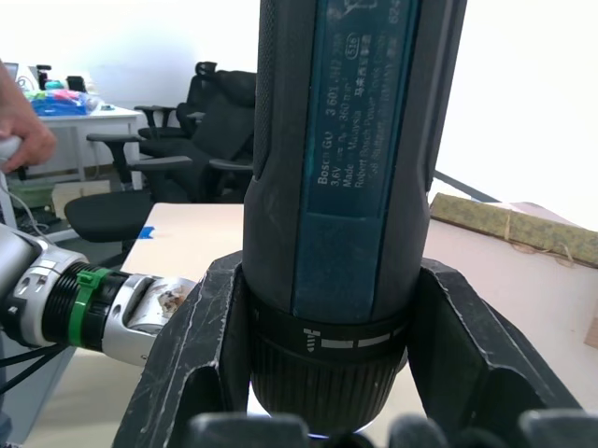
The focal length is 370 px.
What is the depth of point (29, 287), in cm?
24.1
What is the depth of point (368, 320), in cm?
6.9
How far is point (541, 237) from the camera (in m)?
0.574
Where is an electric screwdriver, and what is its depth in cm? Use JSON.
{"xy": [356, 72], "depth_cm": 5.7}
